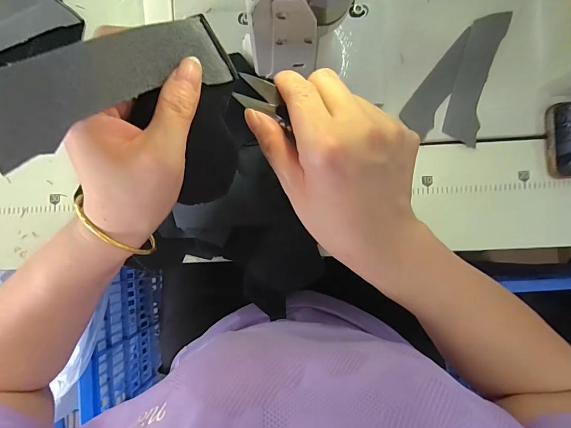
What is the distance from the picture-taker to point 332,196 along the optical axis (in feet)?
0.613

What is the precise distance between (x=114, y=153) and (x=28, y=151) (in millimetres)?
37

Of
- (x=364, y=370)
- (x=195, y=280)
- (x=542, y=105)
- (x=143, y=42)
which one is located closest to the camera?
(x=143, y=42)

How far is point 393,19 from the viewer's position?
0.355 m

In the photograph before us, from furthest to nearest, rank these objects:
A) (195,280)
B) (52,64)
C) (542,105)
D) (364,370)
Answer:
(195,280), (542,105), (364,370), (52,64)

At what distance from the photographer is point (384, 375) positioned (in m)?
0.193

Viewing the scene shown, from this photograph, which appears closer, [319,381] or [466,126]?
[319,381]

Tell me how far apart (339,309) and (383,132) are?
10.95 inches

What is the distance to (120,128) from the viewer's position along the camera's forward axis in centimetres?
17.8

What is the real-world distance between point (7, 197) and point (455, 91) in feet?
1.612

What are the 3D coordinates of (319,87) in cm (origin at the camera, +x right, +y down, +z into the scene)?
(2.0, -7.4, 19.9)

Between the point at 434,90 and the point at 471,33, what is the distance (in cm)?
6.4

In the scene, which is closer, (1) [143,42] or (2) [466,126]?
(1) [143,42]

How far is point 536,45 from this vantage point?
1.143 ft

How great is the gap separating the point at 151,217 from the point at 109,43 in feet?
0.301

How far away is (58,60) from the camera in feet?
0.495

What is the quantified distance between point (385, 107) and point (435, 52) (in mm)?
75

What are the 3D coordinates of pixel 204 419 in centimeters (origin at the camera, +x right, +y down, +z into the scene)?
(-4.2, 10.6, 16.5)

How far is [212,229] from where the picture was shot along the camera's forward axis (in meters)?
0.324

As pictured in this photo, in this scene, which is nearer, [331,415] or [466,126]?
[331,415]

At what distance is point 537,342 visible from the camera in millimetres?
250

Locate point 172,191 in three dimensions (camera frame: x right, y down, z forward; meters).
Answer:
(-0.067, -0.013, 0.196)

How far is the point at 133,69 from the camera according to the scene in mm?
176
